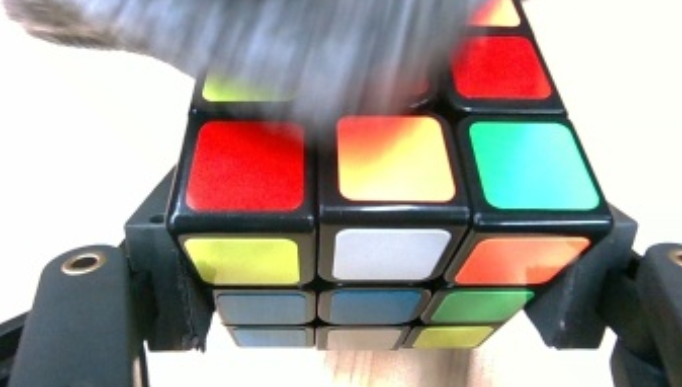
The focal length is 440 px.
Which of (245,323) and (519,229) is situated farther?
(245,323)

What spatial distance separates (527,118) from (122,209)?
0.135 metres

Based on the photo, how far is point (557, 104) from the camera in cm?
7.9

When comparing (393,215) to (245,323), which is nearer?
(393,215)

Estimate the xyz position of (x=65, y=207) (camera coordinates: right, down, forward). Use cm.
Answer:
(-10.1, 0.5, 15.7)

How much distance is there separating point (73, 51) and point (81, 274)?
0.160 metres

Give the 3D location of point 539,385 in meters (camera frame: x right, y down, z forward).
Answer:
(0.052, 0.050, 0.116)

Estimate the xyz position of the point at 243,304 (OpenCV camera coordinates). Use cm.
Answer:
(-1.9, 2.2, 8.5)

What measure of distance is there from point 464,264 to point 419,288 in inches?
0.43

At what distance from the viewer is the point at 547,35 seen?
6.18 inches

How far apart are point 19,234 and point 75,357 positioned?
0.134 metres

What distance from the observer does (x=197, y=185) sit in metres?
0.068

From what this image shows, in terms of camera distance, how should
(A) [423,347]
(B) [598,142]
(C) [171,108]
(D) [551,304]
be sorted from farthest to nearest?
(C) [171,108], (B) [598,142], (A) [423,347], (D) [551,304]

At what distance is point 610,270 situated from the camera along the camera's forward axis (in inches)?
2.95

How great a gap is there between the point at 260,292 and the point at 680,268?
6.8 centimetres

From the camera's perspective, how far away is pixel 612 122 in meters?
0.141

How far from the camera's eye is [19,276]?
0.149 m

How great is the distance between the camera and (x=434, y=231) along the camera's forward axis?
0.221 ft

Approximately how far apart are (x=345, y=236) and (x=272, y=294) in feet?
0.076

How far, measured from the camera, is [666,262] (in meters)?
0.069

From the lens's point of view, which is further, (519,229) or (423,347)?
(423,347)

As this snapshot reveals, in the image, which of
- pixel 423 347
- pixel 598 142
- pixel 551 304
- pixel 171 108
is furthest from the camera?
pixel 171 108

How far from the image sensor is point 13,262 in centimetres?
15.1
